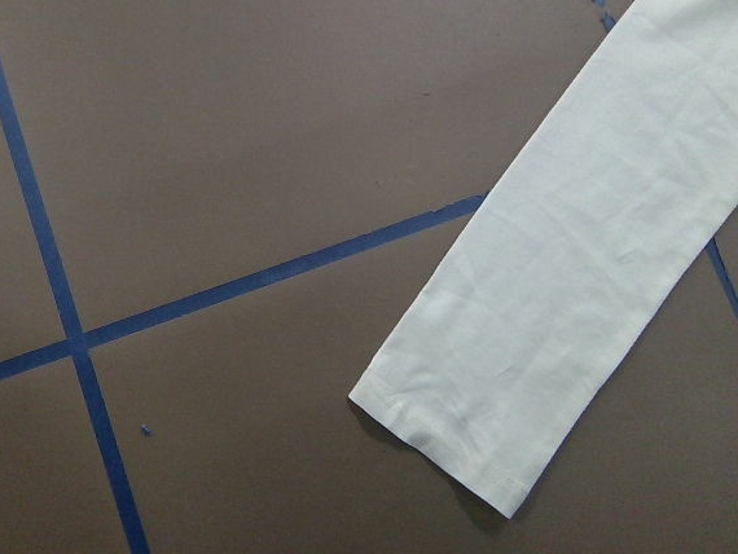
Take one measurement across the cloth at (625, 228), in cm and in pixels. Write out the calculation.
Real size ~ 12.8 cm
Opposite edges: (521, 152), (683, 270)
Size in the image = sqrt((683 - 521)**2 + (270 - 152)**2) = 200 px
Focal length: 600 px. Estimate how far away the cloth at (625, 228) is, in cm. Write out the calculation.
Distance = focal length * real size / size in the image = 600 * 12.8 / 200 = 38.4 cm
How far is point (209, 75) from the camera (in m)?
0.387
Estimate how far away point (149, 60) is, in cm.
38.6
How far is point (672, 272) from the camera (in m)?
0.386
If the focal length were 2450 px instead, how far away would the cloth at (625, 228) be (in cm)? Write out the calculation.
Distance = focal length * real size / size in the image = 2450 * 12.8 / 200 = 156.8 cm
